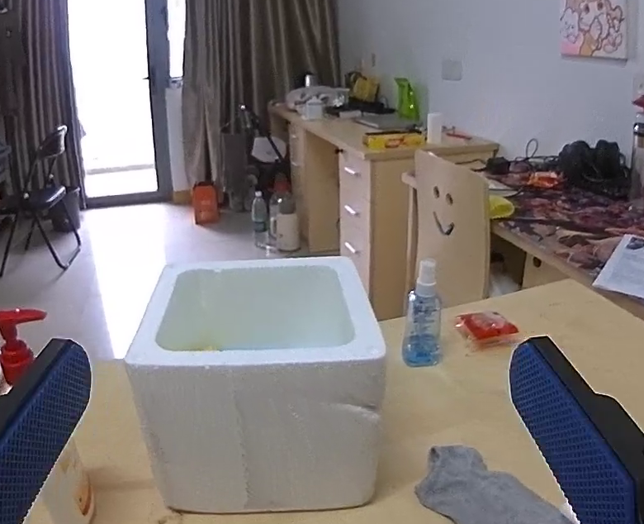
the spot at pixel (x=25, y=4) distance from lens (metres) ... 2.78
direct distance the spot at pixel (x=187, y=192)–the spot at pixel (x=305, y=38) (metres) ... 1.46
greater camera distance (the spot at pixel (x=98, y=447), the spot at pixel (x=428, y=133)) ... spot at pixel (x=428, y=133)
camera depth of the spot at pixel (x=187, y=192) (metres) ... 3.71
